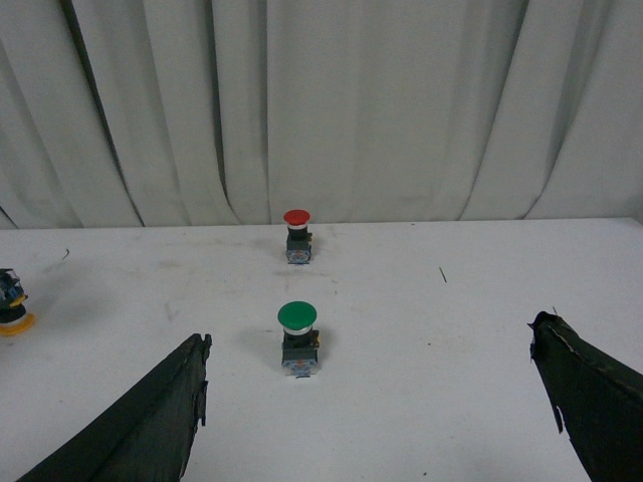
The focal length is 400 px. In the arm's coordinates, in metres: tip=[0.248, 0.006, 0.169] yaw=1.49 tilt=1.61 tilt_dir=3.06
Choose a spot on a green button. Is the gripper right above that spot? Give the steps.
Green button: pixel (299, 336)
Going straight down, the gripper lands: below the image
Offset right in the image ≈ -0.036 m
Offset up in the image ≈ 0.228 m
Image right, in the arm's axes = (cos(yaw), sin(yaw)) = (cos(1.49), sin(1.49)) = (0.081, 0.997)
Image up, in the arm's axes = (-sin(yaw), cos(yaw)) = (-0.997, 0.081)
Move = offset right × image right + offset up × image up = -0.036 × (0.081, 0.997) + 0.228 × (-0.997, 0.081) = (-0.230, -0.017) m
New position = tip + move = (0.248, 0.006) + (-0.230, -0.017) = (0.018, -0.011) m
Distance to move = √((-0.230)² + (-0.017)²) = 0.231 m
Lined up (within 0.02 m)? 0.231 ≥ 0.02, so no
